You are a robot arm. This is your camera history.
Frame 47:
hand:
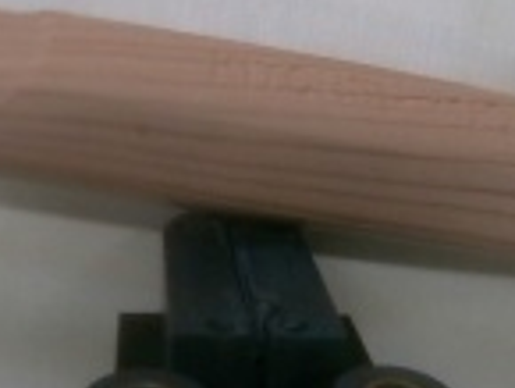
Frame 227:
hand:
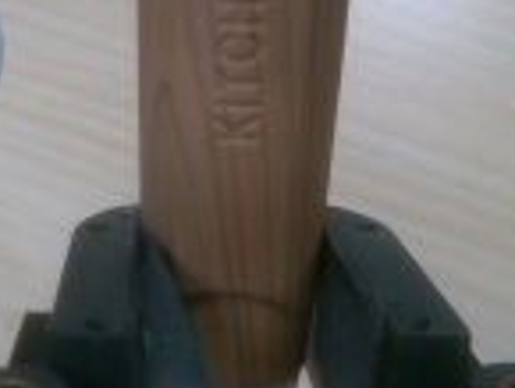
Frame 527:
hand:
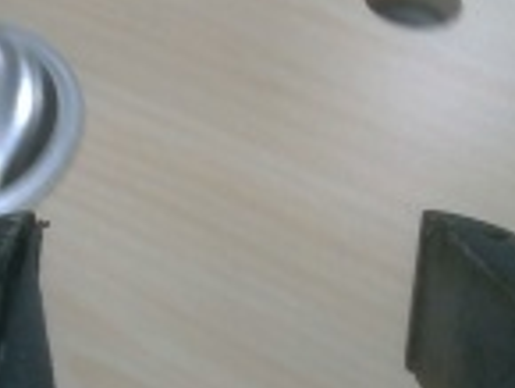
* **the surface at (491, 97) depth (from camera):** 37.2 cm
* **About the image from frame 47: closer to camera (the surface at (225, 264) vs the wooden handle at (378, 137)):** The surface at (225, 264)
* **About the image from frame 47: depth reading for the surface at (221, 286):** 8.5 cm
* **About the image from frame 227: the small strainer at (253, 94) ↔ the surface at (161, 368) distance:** 3.5 cm
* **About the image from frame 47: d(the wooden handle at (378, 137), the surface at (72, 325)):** 5.2 cm
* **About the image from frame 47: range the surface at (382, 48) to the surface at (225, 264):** 4.8 cm
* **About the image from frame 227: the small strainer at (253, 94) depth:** 8.6 cm
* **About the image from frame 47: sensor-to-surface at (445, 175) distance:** 11.2 cm
